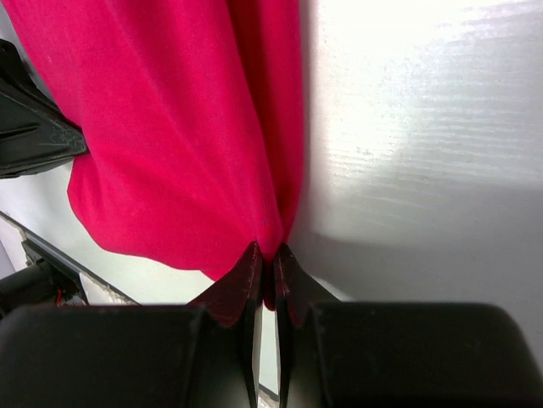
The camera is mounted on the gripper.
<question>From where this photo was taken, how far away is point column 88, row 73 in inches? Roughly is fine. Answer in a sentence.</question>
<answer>In camera coordinates, point column 88, row 73 has a depth of 7 inches.</answer>
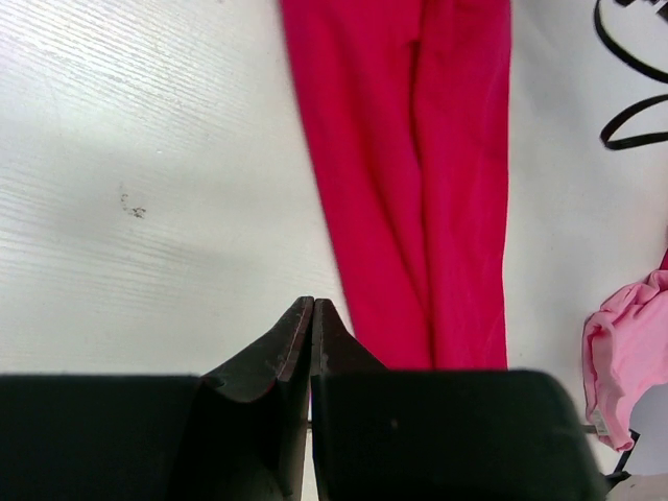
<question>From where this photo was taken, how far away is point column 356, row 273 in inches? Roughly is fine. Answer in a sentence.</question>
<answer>In camera coordinates, point column 356, row 273 has a depth of 13 inches.</answer>
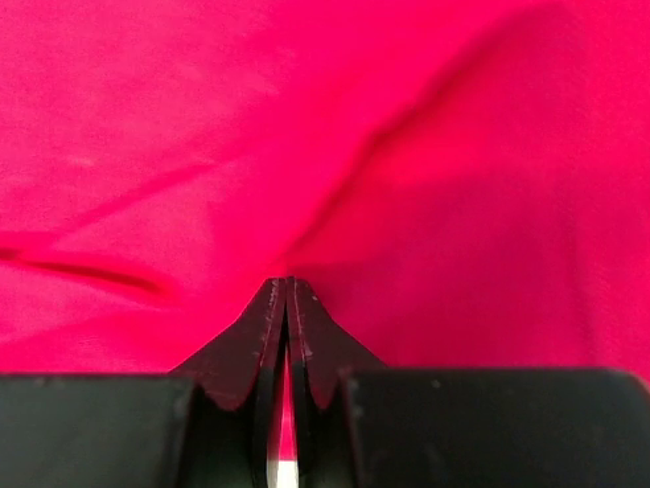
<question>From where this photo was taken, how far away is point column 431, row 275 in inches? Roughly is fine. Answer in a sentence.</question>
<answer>In camera coordinates, point column 431, row 275 has a depth of 6 inches.</answer>
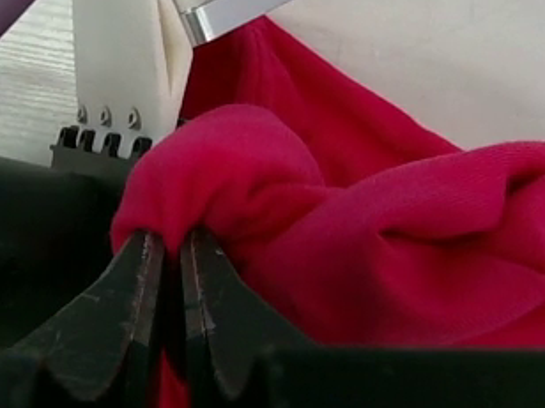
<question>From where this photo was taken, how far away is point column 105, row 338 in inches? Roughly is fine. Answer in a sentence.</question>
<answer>In camera coordinates, point column 105, row 338 has a depth of 3 inches.</answer>
